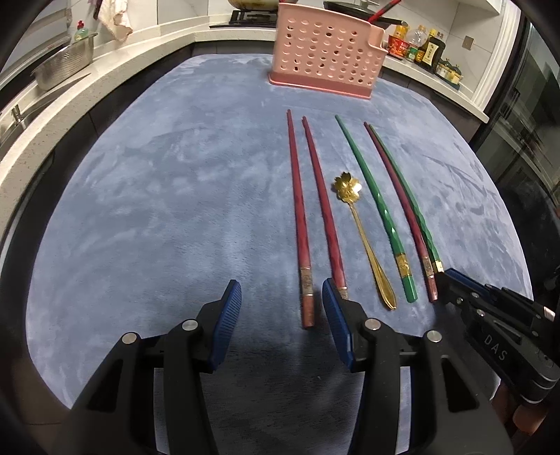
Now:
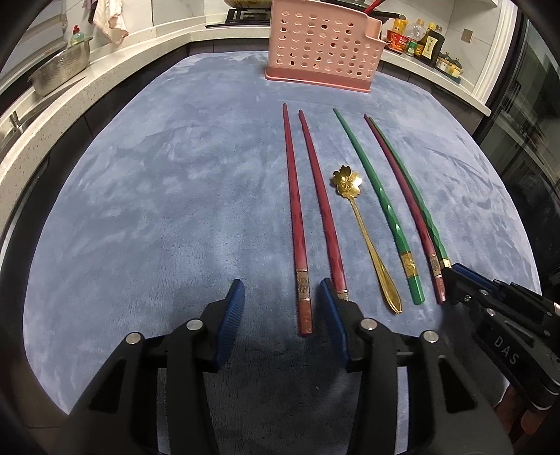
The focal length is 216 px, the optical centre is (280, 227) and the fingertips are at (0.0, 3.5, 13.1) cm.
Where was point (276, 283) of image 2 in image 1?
[282, 280]
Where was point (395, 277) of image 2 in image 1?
[390, 277]
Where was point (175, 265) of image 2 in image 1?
[186, 263]
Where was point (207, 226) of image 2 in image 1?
[216, 227]
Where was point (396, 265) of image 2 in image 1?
[391, 265]
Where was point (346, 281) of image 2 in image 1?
[345, 279]
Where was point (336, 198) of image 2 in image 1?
[337, 202]
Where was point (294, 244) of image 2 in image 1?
[298, 245]
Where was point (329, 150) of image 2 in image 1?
[331, 156]
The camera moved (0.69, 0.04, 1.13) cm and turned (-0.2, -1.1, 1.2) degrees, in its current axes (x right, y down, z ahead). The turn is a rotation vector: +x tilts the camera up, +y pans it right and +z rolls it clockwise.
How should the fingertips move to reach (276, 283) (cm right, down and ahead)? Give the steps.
Match in image 1: (282, 280)
Lens distortion: small
Corrected for the turn = (282, 280) rotated by (0.2, 1.1, -1.2) degrees = (287, 279)
Parallax in x = 287 - 276 = 11 px
Pixels from centre = 287 - 280 = 7 px
Depth = (focal length * move right - pixels from centre * move ahead) / parallax = (216 * 0.69 - 7 * 1.13) / 11 = (149.04 - 7.91) / 11 = 141.13 / 11 = 12.8 cm
Right of the camera = (x - centre x) * depth / focal length = (276 - 280) * 12.8 / 216 = -0.2 cm
Down from the camera = (y - centre y) * depth / focal length = (283 - 227) * 12.8 / 216 = 3.3 cm
Offset = (right, down, depth) - fingertips = (-0.2, 3.3, 12.8) - (0.0, 3.5, 13.1) = (-0.2, -0.2, -0.3) cm
Between the fingers? yes
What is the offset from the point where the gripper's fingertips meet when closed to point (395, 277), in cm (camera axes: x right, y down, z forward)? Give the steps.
Match in image 1: (390, 277)
Lens distortion: too large to triangulate
Depth ≈ 13.3 cm
Right of the camera ≈ 8.1 cm
Down from the camera ≈ 3.6 cm
Offset = (right, down, depth) - fingertips = (8.1, 3.6, 13.3) - (0.0, 3.5, 13.1) = (8.1, 0.1, 0.2) cm
Between the fingers? no
